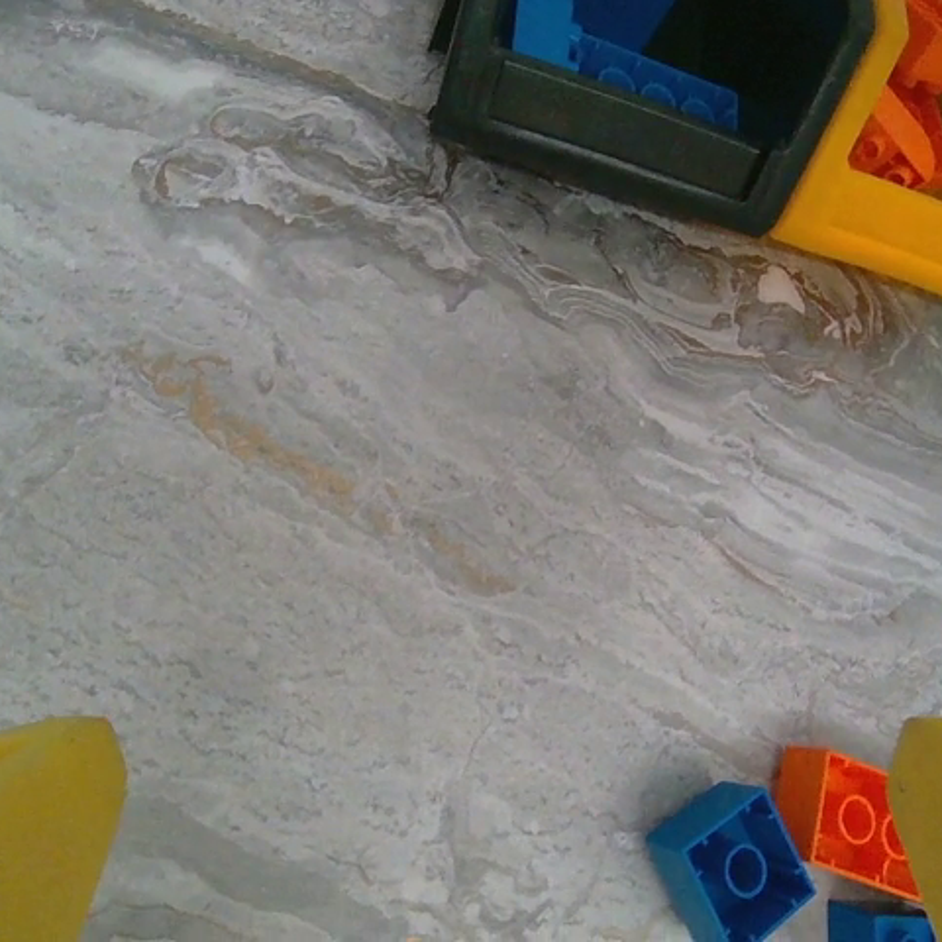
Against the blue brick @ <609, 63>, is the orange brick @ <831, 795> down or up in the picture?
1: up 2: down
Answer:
2
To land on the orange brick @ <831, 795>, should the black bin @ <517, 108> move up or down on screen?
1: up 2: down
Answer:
2
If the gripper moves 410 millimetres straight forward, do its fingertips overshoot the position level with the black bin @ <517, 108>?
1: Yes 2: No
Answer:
1
